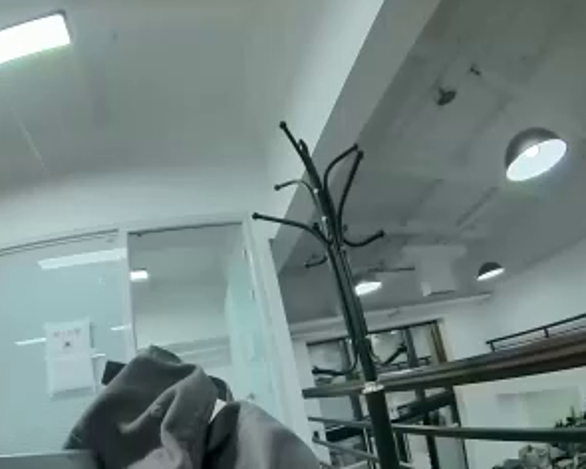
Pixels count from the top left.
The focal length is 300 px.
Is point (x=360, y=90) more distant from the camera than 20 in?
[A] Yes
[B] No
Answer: A
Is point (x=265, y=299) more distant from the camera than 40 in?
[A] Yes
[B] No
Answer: A
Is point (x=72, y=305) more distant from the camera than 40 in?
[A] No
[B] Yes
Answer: B
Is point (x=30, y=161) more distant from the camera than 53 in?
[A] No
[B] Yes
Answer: B
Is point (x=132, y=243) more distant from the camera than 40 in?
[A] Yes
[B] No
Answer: A
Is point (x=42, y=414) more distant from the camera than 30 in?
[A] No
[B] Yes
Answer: B
